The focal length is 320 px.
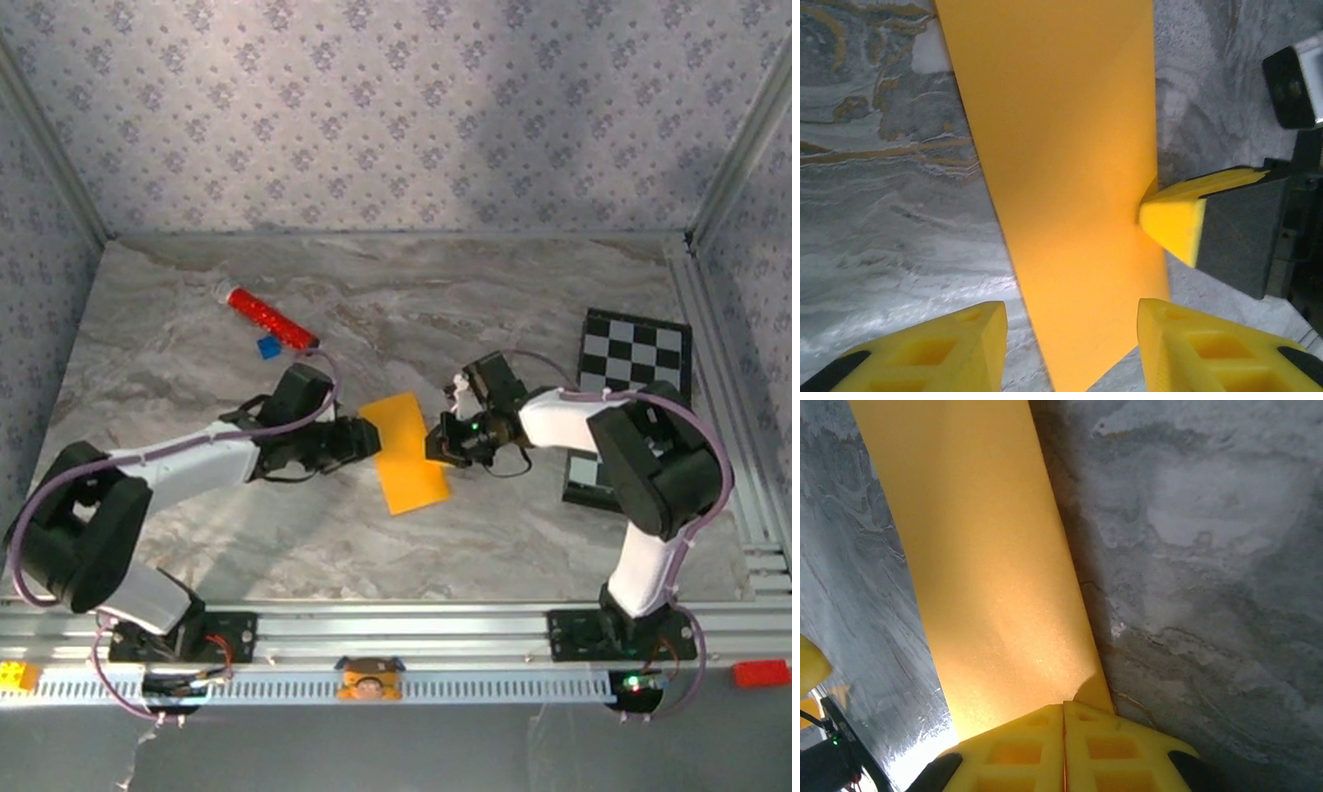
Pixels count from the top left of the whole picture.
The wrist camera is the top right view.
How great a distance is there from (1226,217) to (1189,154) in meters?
0.069

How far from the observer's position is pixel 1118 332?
19.0cm

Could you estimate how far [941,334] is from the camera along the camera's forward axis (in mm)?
71

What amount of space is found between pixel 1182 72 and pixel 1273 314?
12.76 inches

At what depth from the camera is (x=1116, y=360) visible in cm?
19.3

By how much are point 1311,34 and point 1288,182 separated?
0.253 meters

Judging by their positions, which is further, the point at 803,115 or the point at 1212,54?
the point at 1212,54

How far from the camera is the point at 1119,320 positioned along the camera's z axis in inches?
7.42

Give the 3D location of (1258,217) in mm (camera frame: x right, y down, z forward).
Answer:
(88, 10, 144)

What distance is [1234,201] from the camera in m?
0.145

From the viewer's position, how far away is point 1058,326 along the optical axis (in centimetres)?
15.9

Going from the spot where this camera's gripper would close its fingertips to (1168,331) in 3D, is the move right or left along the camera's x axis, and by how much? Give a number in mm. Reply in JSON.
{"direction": "right", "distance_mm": 21}

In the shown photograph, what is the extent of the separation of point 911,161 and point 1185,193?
129mm

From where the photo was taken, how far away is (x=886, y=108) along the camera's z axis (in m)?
0.099

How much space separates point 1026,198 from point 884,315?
0.217ft

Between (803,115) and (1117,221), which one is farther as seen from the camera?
(1117,221)

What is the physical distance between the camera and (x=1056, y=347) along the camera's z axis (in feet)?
0.526

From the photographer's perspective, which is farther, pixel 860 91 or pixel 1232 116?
pixel 1232 116

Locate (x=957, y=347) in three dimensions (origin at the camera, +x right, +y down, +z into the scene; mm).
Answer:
(-22, 31, 66)

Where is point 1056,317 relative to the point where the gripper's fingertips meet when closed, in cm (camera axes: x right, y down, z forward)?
(-0.6, 2.5, 6.5)

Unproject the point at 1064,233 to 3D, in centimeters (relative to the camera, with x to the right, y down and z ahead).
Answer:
(-0.1, 1.7, 15.1)

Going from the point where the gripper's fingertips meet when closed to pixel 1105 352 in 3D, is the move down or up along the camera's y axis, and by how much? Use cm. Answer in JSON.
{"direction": "down", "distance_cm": 5.6}

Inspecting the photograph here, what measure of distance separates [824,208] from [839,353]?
1.87 inches

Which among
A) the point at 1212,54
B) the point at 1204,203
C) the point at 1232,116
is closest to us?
the point at 1204,203

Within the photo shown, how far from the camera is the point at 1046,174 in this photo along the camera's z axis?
0.140m

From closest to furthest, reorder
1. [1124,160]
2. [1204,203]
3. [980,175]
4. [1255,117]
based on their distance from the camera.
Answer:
[980,175] < [1204,203] < [1124,160] < [1255,117]

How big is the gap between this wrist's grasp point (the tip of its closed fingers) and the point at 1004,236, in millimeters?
50
